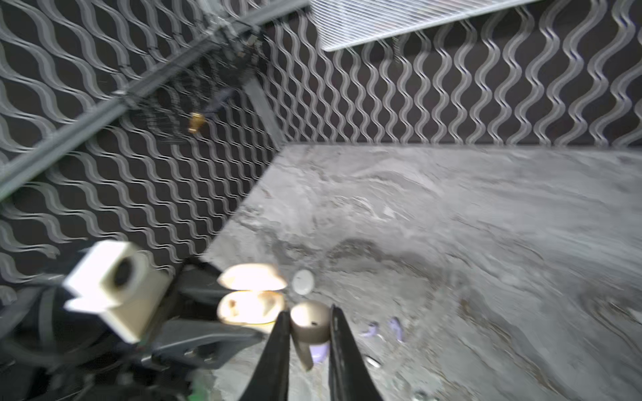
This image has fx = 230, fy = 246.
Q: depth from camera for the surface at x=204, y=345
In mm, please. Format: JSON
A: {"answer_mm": 187}
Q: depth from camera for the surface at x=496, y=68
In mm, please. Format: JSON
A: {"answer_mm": 465}
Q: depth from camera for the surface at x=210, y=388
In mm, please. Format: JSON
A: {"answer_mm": 421}
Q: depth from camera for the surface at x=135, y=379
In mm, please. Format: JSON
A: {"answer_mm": 172}
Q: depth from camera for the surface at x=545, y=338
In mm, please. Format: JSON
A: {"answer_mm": 308}
